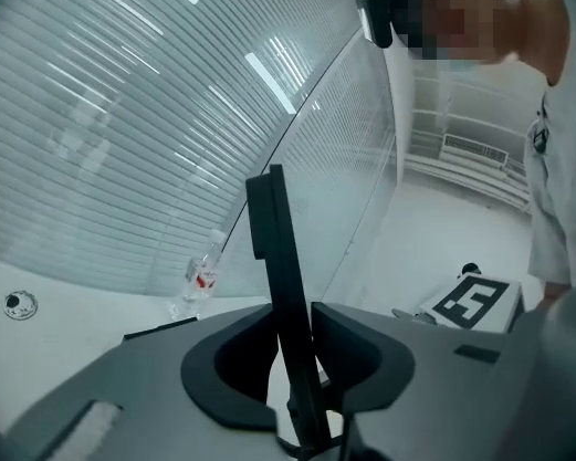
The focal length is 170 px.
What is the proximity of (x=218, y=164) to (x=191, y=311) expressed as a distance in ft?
1.164

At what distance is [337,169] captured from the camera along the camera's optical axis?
779 mm

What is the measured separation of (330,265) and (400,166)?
1.827 m

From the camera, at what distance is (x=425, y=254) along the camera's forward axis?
1.925m

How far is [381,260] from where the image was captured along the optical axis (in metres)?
2.136

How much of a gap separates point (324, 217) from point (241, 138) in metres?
0.582

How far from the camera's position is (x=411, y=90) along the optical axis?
131.1cm

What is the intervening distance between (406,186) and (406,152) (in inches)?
21.18

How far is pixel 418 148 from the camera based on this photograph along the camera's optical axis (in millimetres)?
2066

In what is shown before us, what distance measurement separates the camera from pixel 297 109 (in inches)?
18.42

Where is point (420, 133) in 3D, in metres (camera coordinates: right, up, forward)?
(1.940, 1.403, 1.822)

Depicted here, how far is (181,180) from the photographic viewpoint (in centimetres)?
34.0

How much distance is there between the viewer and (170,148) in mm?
292

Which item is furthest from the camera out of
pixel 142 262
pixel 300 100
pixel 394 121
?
pixel 394 121

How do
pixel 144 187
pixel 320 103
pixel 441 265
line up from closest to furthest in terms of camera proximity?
1. pixel 144 187
2. pixel 320 103
3. pixel 441 265

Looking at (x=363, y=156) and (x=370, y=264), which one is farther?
(x=370, y=264)

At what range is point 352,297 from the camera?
6.885 ft

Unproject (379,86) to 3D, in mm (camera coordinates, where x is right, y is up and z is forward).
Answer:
(604, 939, 794)

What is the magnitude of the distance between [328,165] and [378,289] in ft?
6.696

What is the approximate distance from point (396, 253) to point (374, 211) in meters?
0.958

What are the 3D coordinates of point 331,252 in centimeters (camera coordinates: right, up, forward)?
(29.2, -15.2, 111.0)

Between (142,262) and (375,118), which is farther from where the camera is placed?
(375,118)

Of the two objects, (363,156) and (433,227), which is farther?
(433,227)
